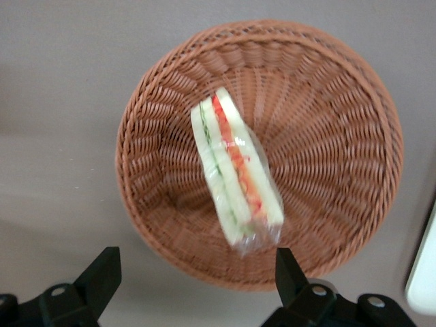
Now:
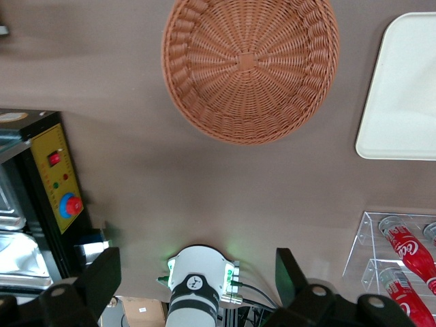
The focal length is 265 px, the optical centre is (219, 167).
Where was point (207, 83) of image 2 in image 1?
[188, 192]
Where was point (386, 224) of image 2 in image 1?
out of view
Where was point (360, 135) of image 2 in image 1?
[413, 277]
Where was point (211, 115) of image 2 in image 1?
[191, 238]
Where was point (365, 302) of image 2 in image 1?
on the gripper
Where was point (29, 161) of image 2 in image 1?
out of view
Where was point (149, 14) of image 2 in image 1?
[108, 87]
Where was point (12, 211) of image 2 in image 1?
out of view
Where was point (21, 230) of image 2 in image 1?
out of view
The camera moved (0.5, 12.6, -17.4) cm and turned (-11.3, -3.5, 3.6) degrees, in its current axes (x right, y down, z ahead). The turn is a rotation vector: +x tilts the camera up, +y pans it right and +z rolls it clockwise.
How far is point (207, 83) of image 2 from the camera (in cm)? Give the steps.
In image 1: (188, 192)
Lens distortion: small
With the camera's turn undone = (188, 192) rotated by (11.3, 3.5, -3.6) degrees = (204, 141)
Disparity in y = 141 − 83 = 58 px
Pixels from centre = 141 − 167 = -26 px
Depth = (focal length × move down − pixels from centre × move ahead) / disparity = (265 × 12.6 − (-26) × (-17.4)) / 58 = (3339 − 452.4) / 58 = 2886.6 / 58 = 49.8 cm
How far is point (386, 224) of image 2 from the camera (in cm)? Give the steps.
In image 1: out of view, so can't triangulate
Depth by eye ≈ 61.7 cm
